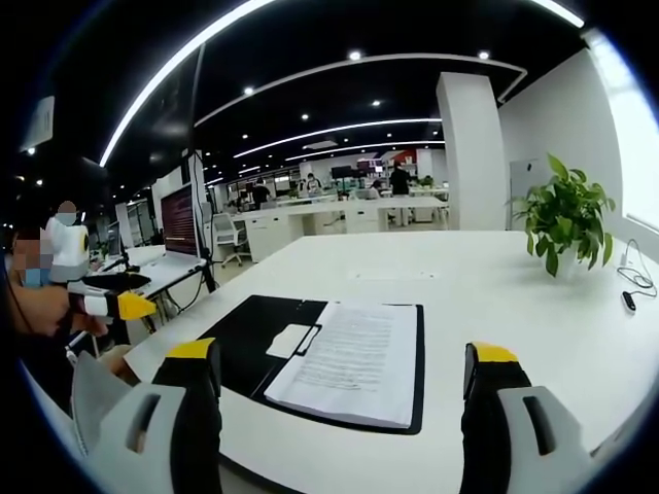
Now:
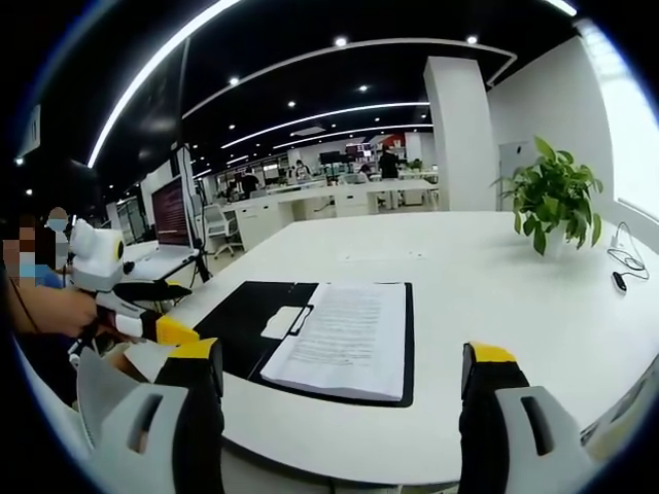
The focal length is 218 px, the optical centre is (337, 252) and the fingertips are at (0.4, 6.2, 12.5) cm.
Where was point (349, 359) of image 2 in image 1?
[357, 384]
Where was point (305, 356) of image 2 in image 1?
[311, 379]
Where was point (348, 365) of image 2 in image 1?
[356, 390]
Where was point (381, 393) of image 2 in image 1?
[389, 421]
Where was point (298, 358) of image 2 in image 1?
[303, 380]
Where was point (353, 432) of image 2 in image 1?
[358, 459]
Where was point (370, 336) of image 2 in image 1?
[379, 360]
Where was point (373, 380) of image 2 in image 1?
[381, 406]
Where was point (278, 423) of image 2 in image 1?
[280, 445]
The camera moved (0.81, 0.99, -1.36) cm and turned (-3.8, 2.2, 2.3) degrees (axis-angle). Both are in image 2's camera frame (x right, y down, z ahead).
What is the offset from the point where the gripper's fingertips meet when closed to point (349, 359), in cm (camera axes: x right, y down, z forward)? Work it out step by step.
In image 1: (357, 384)
Lens distortion: too large to triangulate
Depth by eye ≈ 30.5 cm
Right of the camera ≈ 1.8 cm
Down from the camera ≈ 16.5 cm
Offset = (right, down, depth) - fingertips = (1.8, 16.5, 30.5) - (0.4, 6.2, 12.5) = (1.4, 10.3, 18.0) cm
If I closed now, would that point be between the fingertips? no
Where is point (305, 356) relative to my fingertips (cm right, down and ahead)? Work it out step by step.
In image 1: (311, 379)
Lens distortion: too large to triangulate
Depth by eye ≈ 32.3 cm
Right of the camera ≈ -5.3 cm
Down from the camera ≈ 17.0 cm
Offset = (right, down, depth) - fingertips = (-5.3, 17.0, 32.3) - (0.4, 6.2, 12.5) = (-5.7, 10.8, 19.8) cm
If I closed now, would that point be between the fingertips? no
